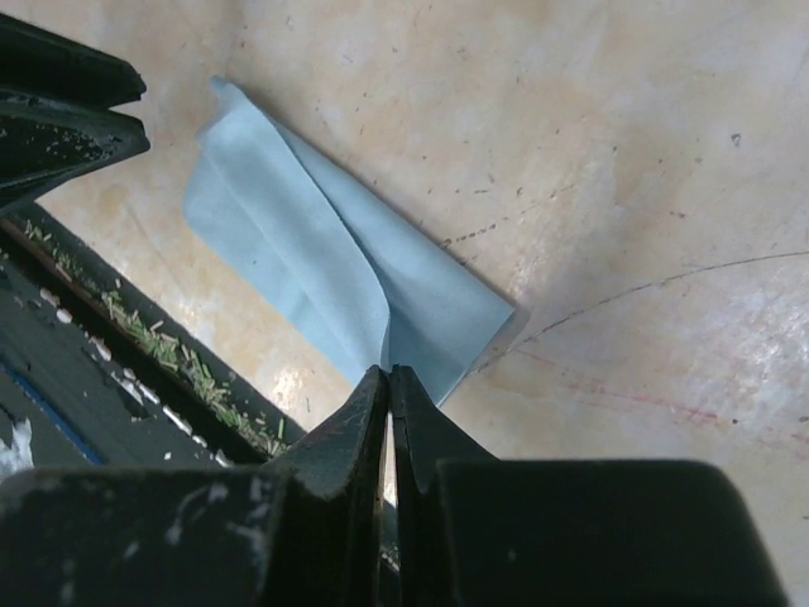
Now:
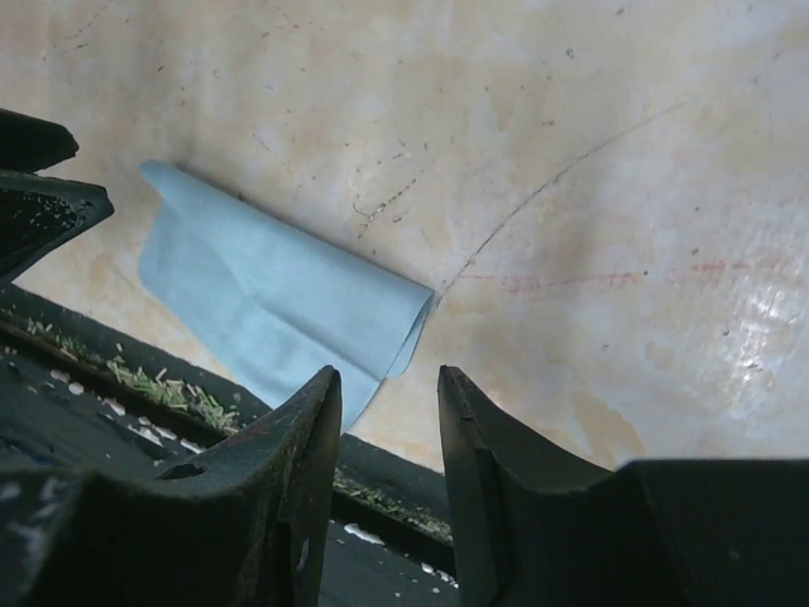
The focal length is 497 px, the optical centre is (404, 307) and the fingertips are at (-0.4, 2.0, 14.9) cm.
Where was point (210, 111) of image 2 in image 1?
[271, 64]
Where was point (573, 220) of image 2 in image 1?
[668, 334]
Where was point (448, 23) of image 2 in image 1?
[592, 50]
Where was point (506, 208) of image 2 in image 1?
[593, 293]
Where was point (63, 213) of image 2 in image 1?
[86, 145]
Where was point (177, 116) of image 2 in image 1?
[232, 58]
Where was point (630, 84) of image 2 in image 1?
[799, 202]
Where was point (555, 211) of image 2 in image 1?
[651, 318]
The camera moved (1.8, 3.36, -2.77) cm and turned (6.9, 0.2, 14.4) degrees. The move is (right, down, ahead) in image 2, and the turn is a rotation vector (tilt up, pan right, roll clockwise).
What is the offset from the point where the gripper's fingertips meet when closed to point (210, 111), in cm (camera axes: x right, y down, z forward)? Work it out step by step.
Match in image 1: (271, 64)
Lens distortion: small
Without the rotation = (271, 64) rotated by (-6.9, -0.2, -14.4) degrees = (229, 172)
Shift in y = 172 - 111 = 61 px
Pixels from centre = 172 - 307 = -135 px
Depth = (focal length * move down - pixels from centre * move ahead) / shift = (497 * 3.36 - (-135) * (-2.77)) / 61 = (1669.92 - 373.95) / 61 = 1295.97 / 61 = 21.2 cm
Right of the camera = (x - centre x) * depth / focal length = (210 - 404) * 21.2 / 497 = -8.3 cm
Down from the camera = (y - centre y) * depth / focal length = (111 - 307) * 21.2 / 497 = -8.4 cm
Offset = (right, down, depth) - fingertips = (-8.3, -8.4, 21.2) - (-0.4, 2.0, 14.9) = (-7.9, -10.4, 6.3) cm
Between the fingers? no
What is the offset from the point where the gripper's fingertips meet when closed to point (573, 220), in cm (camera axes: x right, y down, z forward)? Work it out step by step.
Match in image 1: (668, 334)
Lens distortion: small
Without the rotation = (668, 334) rotated by (-6.9, -0.2, -14.4) degrees = (673, 327)
Shift in y = 327 - 220 = 107 px
Pixels from centre = 327 - 307 = 20 px
Depth = (focal length * move down - pixels from centre * move ahead) / shift = (497 * 3.36 - 20 * (-2.77)) / 107 = (1669.92 - (-55.4)) / 107 = 1725.32 / 107 = 16.1 cm
Right of the camera = (x - centre x) * depth / focal length = (573 - 404) * 16.1 / 497 = 5.5 cm
Down from the camera = (y - centre y) * depth / focal length = (220 - 307) * 16.1 / 497 = -2.8 cm
Offset = (right, down, depth) - fingertips = (5.5, -2.8, 16.1) - (-0.4, 2.0, 14.9) = (5.9, -4.8, 1.2) cm
Between the fingers? no
